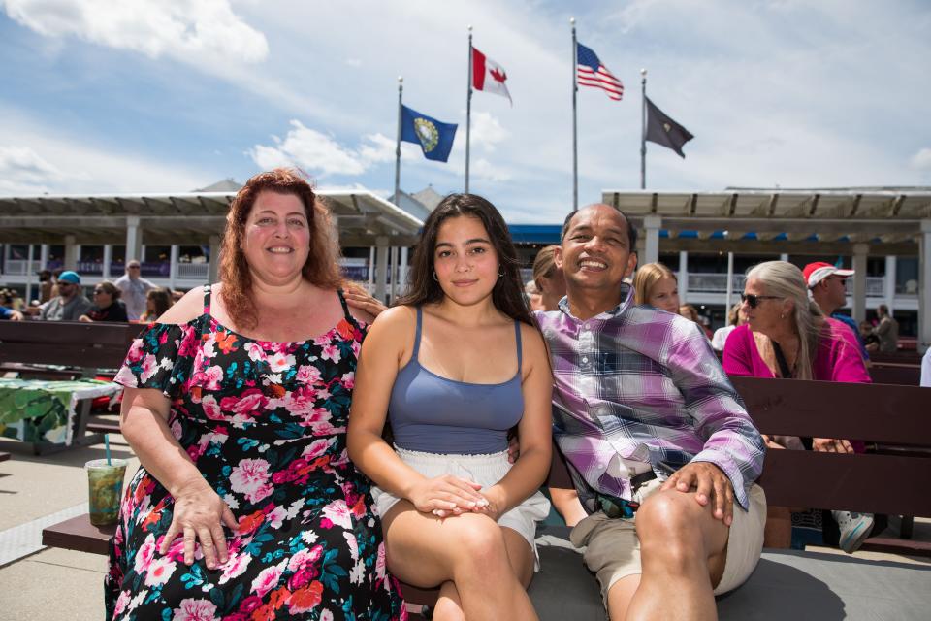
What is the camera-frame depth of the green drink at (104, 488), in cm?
227.1
